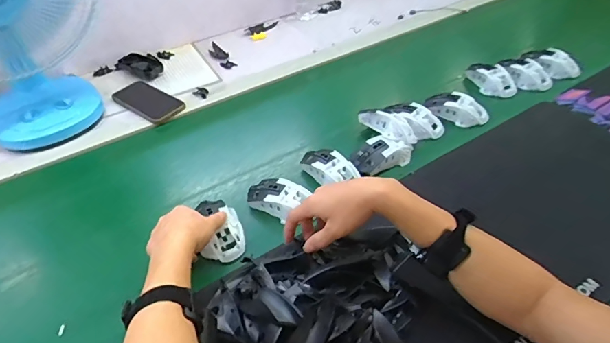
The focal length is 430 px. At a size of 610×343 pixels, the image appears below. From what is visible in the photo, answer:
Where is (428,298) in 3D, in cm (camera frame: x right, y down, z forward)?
(14.7, 15.1, 50.7)

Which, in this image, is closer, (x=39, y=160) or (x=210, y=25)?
(x=39, y=160)

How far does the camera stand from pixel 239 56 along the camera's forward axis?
0.996 m

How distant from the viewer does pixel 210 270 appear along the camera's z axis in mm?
592

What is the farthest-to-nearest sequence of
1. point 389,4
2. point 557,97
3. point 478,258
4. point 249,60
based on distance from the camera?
point 389,4 > point 249,60 > point 557,97 > point 478,258

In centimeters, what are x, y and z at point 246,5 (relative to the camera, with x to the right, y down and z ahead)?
(-15.9, -44.8, 114.8)

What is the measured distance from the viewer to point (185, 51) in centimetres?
102.6

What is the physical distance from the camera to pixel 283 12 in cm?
116.0

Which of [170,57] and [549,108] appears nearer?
[549,108]

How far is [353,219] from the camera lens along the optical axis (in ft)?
1.629

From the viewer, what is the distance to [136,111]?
33.58 inches

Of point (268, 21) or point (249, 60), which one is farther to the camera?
point (268, 21)

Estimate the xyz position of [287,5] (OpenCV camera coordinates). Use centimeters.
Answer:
(-4.7, -45.1, 115.1)

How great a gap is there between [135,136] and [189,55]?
29.3 centimetres

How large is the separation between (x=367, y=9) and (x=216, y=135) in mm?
716

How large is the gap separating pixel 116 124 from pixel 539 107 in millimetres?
829

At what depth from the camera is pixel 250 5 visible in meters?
1.148

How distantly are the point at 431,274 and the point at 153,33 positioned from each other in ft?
3.037

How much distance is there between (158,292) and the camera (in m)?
0.390

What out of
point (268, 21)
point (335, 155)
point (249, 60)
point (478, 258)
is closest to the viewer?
point (478, 258)

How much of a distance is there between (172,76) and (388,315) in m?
0.698

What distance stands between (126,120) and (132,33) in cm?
33.8

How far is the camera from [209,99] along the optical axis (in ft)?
2.846
